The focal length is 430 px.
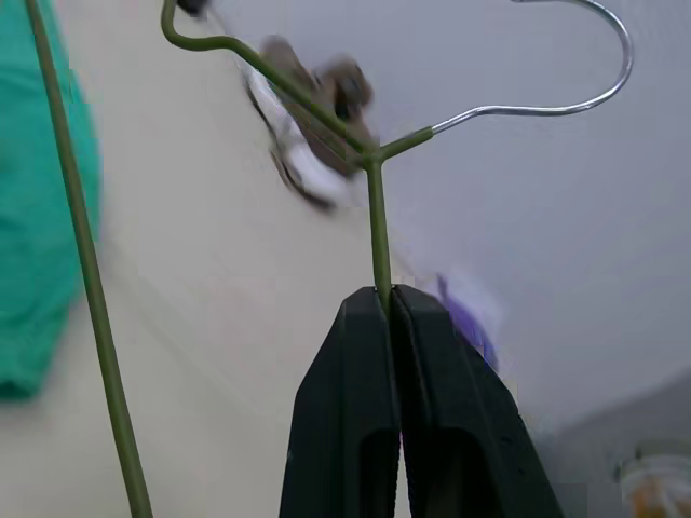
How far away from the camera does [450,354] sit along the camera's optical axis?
2.78 inches

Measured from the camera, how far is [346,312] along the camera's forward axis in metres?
0.081

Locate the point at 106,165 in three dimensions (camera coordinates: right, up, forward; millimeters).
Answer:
(-168, 65, 302)

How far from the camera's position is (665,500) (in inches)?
13.10

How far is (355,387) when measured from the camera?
6.4 cm

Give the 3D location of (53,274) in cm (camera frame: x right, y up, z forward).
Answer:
(-13.6, -0.8, 19.8)

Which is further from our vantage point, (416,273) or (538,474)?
(416,273)

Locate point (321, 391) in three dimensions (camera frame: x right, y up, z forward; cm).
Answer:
(-0.3, -2.1, 6.8)

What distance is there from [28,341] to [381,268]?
0.536 ft

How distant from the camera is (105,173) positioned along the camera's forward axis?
29.7 cm

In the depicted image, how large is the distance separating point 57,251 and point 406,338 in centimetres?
19.7

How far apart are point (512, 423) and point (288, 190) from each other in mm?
500

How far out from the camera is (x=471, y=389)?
0.065 metres

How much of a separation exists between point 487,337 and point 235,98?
1.608 ft

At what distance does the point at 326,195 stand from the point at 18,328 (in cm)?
40.3

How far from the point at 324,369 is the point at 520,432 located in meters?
0.031

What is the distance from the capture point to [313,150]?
534 mm

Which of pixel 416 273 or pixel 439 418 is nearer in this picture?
pixel 439 418

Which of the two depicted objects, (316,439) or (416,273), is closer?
(316,439)

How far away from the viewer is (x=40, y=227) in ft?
0.672

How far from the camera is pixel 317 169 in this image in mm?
534
